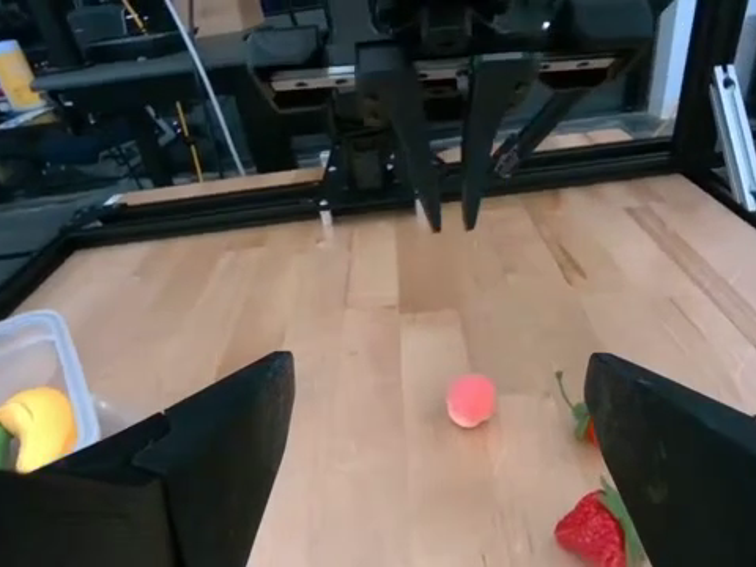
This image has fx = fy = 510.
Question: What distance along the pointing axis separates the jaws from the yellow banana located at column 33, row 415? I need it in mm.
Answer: About 159 mm.

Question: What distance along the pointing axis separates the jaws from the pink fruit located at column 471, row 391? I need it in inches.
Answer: 6.7 in in the pointing direction.

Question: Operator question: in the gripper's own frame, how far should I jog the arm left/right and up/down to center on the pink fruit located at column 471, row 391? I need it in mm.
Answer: In the gripper frame, pointing the fingers straight at the pink fruit located at column 471, row 391 calls for a shift of 34 mm to the right and 107 mm down.

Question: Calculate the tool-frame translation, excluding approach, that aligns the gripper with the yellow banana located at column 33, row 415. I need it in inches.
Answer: To line the gripper up with the yellow banana located at column 33, row 415 in its own frame, it should move 8.9 in to the left and 4.6 in down.

